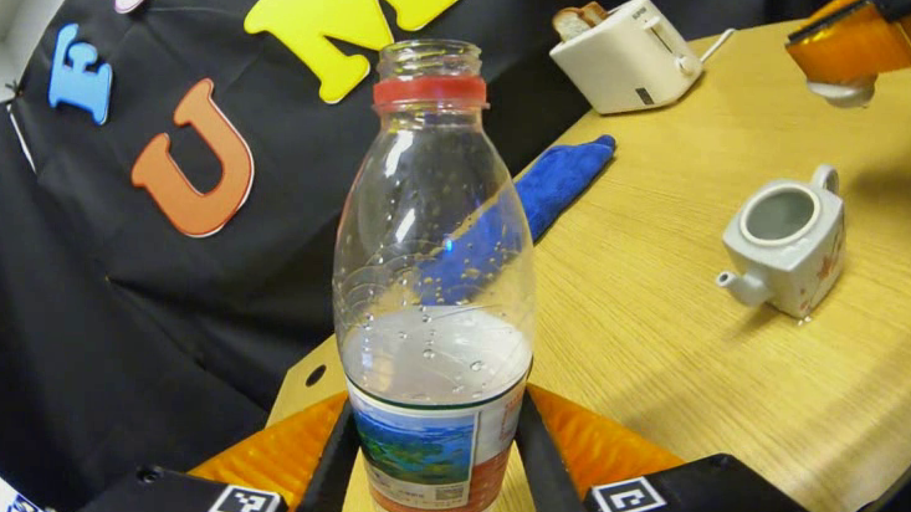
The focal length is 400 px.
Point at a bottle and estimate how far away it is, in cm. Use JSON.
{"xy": [434, 276], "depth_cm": 10.2}
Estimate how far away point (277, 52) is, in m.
0.570
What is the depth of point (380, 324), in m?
0.104
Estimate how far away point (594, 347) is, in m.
0.263
